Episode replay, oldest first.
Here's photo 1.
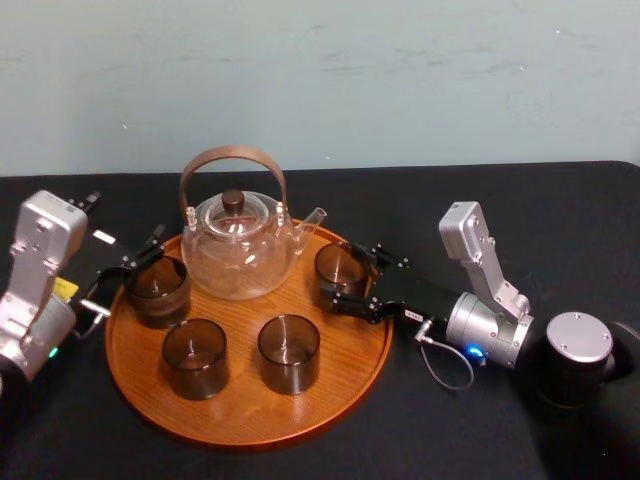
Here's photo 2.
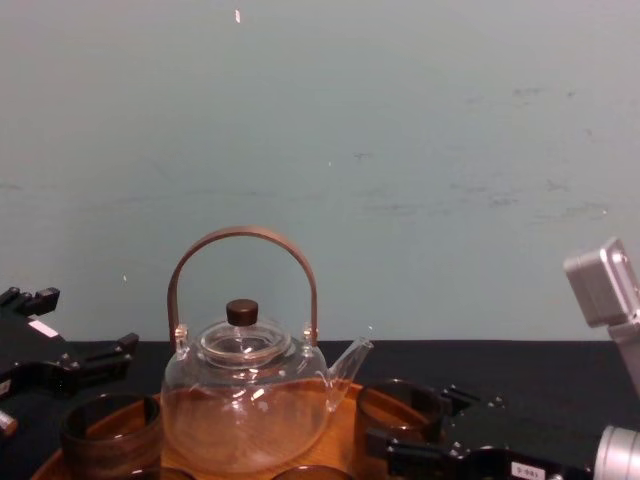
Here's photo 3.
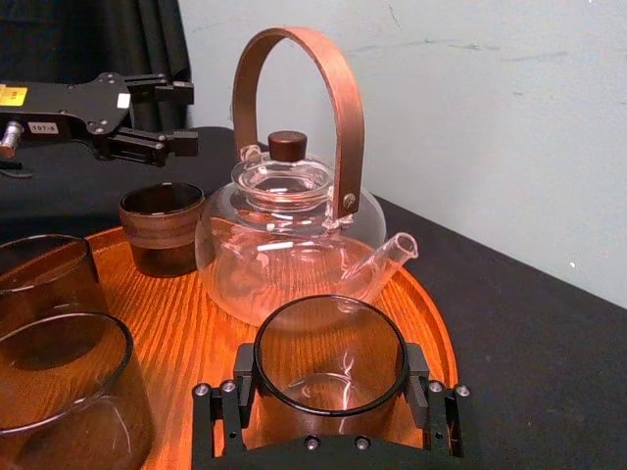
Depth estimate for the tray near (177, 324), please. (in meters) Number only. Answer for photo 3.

0.276

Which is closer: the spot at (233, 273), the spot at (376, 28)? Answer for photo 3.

spot at (233, 273)

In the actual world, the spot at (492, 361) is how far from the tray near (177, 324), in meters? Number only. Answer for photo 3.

0.218

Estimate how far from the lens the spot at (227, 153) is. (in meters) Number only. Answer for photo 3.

0.667

